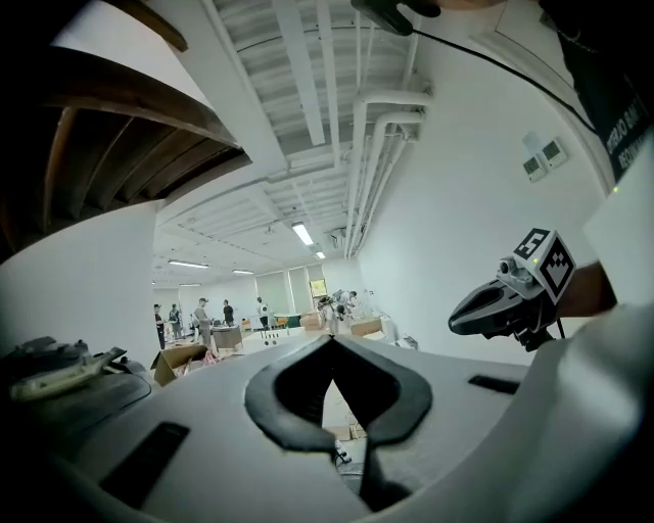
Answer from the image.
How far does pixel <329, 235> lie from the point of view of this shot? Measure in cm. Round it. 424 centimetres.
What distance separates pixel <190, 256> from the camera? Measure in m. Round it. Approximately 3.46 metres.
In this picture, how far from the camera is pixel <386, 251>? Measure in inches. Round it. Around 104 inches.
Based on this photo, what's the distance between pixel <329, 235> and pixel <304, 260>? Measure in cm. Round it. Around 157 centimetres.
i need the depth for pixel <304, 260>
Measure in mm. Its depth is about 5319 millimetres.
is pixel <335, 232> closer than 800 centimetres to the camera yes
